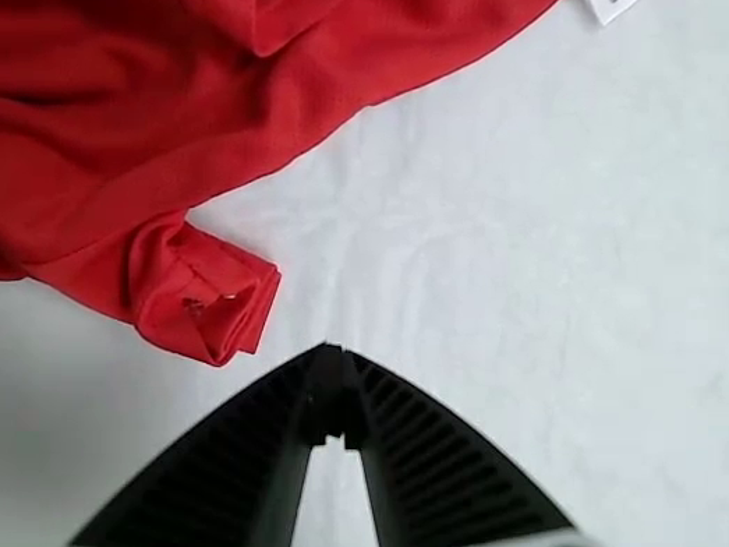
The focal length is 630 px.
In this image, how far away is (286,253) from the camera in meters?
0.189

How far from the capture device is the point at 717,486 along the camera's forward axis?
214 mm

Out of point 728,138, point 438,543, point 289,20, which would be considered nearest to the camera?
point 438,543

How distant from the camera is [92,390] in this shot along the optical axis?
0.681ft

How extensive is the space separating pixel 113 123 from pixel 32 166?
22 mm

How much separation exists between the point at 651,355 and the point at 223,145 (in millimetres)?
144

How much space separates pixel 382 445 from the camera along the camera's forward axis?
10.3cm

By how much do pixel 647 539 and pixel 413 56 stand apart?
7.30 inches

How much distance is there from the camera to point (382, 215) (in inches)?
7.24

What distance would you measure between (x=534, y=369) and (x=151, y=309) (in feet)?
0.385

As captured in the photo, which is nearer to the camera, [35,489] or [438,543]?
[438,543]

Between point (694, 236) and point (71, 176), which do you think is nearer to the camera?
point (71, 176)

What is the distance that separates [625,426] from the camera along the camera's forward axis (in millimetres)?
207

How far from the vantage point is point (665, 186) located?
7.03 inches

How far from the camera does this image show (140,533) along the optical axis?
0.083 metres

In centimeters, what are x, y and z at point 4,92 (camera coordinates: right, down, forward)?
(-8.9, -4.5, 15.9)

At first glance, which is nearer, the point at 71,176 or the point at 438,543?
the point at 438,543

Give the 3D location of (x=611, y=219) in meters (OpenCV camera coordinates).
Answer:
(0.072, -0.016, 0.182)

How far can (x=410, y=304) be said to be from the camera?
0.194m

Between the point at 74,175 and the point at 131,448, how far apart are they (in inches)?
4.02

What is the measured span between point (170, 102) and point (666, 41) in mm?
130

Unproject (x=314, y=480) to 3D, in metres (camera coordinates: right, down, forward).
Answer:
(-0.017, 0.072, 0.218)

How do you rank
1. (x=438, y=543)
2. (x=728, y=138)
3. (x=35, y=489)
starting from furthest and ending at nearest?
(x=35, y=489) > (x=728, y=138) > (x=438, y=543)
